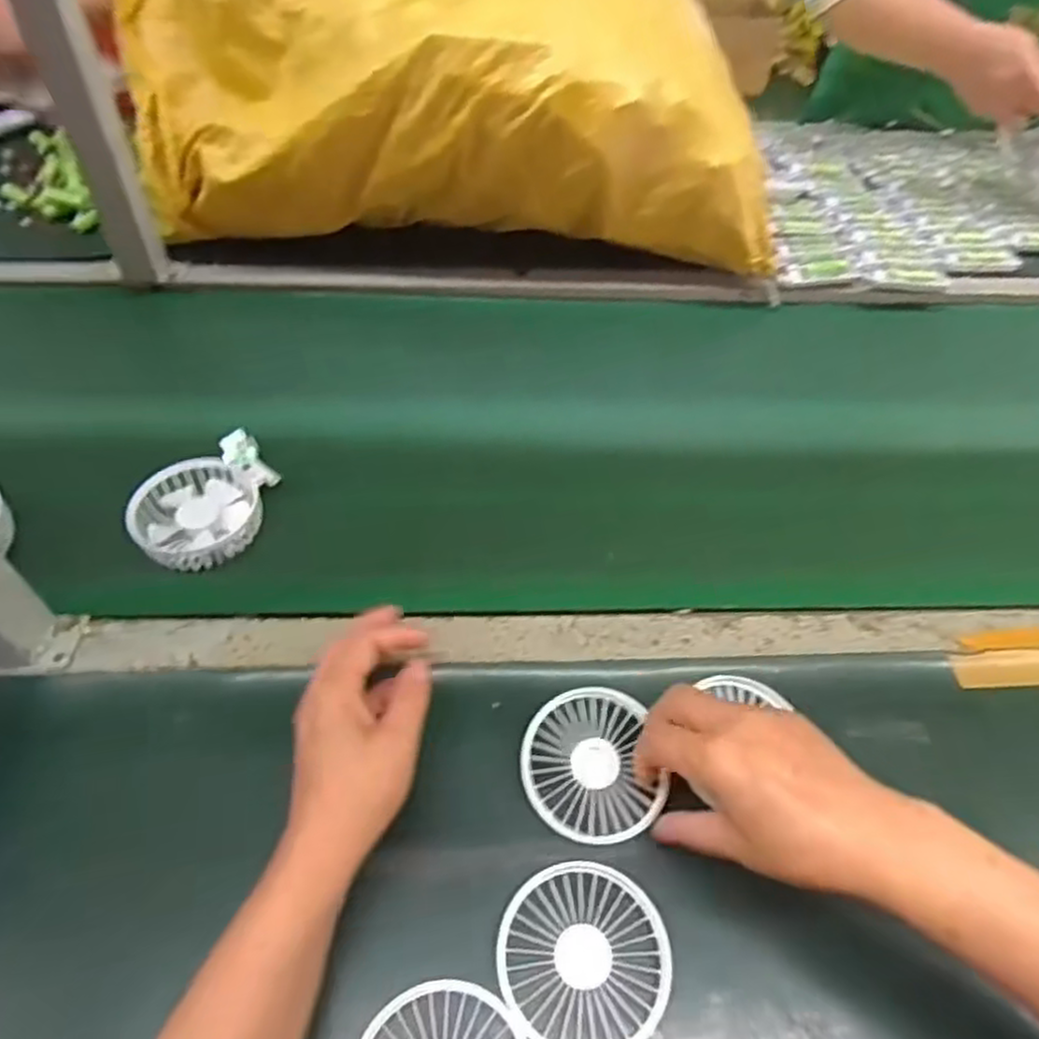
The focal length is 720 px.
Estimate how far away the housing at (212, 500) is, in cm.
56.2
